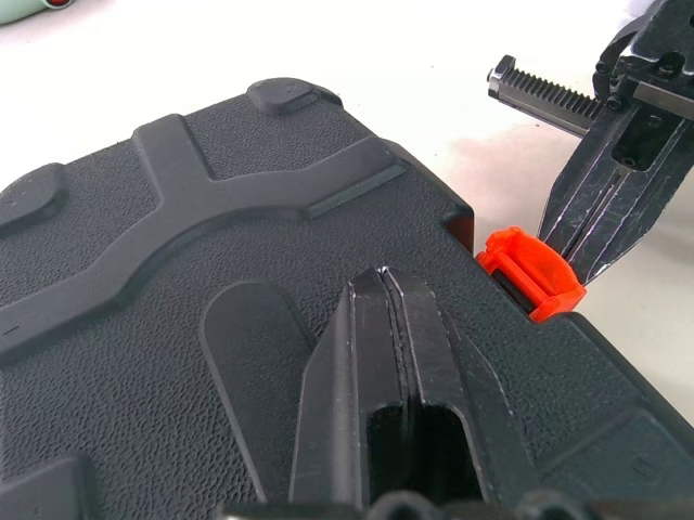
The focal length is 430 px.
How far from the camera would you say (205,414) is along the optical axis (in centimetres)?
8.9

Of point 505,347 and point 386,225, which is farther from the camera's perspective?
point 386,225

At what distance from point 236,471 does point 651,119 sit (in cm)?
14.2

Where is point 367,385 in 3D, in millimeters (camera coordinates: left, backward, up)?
(-3, -60, -17)

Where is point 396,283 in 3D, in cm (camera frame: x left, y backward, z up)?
(-1.0, -8.4, -0.4)

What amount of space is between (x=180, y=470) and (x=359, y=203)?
8.0 centimetres

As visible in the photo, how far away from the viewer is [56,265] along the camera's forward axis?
0.391ft

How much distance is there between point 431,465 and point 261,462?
0.037 metres

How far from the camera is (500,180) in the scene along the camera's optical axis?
7.69 inches

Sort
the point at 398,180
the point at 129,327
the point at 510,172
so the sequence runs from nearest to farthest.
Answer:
the point at 129,327, the point at 398,180, the point at 510,172

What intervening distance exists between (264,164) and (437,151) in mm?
105

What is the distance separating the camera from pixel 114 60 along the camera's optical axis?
11.99 inches

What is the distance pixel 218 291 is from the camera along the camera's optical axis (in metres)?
0.107

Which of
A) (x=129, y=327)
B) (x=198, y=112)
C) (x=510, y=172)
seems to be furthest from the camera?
(x=510, y=172)

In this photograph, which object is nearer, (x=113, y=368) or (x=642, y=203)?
(x=113, y=368)

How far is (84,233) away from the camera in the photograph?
12.7 centimetres

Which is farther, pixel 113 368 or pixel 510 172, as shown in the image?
pixel 510 172

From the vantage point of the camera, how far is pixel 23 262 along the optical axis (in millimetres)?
123

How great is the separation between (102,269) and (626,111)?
0.155m

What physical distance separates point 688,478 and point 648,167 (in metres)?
0.081

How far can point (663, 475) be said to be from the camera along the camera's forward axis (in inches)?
3.27

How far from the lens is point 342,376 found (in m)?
0.063

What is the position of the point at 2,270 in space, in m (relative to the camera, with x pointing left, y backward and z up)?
(0.100, -0.122, -0.002)
